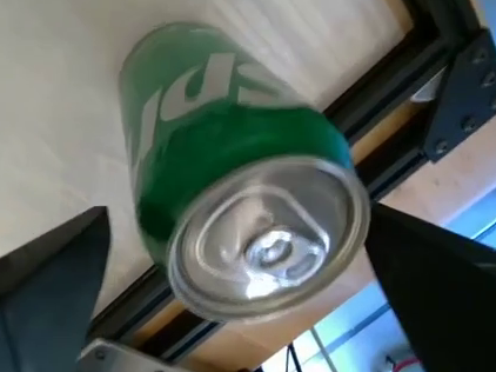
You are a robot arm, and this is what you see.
How far do I need to slide sideways to line up with the black frame rail at <416, 22>? (in millimeters) Just the number. Positive means right. -> 109
in gripper-cam coordinates, is the black frame rail at <416, 22> an up move or a down move? -> up
The black frame rail at <416, 22> — depth? (in millimeters) Just the number. -> 209
